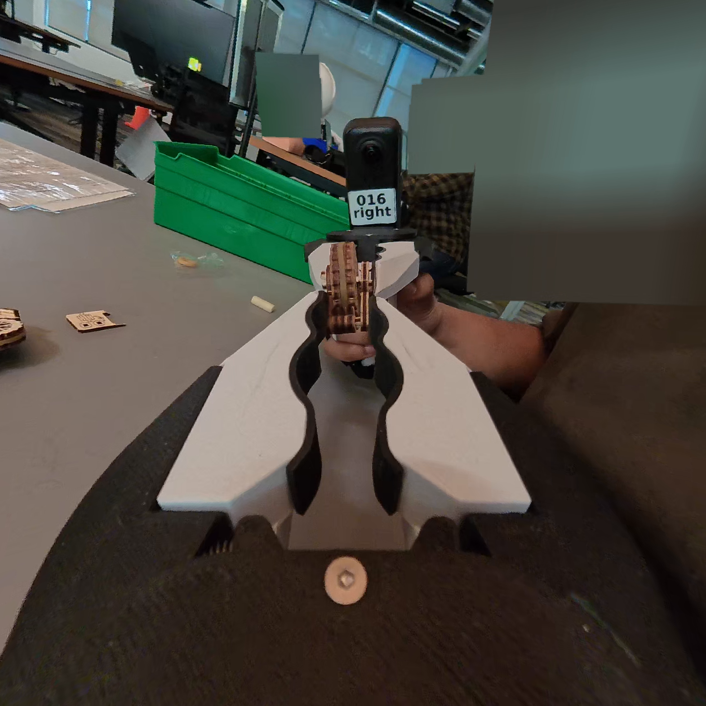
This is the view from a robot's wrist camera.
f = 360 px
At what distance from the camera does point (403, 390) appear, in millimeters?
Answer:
90
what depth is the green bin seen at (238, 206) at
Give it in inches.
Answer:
18.2
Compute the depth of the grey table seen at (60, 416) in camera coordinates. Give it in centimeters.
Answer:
20.1
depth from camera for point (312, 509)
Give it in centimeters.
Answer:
21.7
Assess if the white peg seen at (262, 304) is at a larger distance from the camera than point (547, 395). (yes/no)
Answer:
Yes.
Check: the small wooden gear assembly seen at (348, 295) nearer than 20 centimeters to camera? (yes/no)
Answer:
Yes.
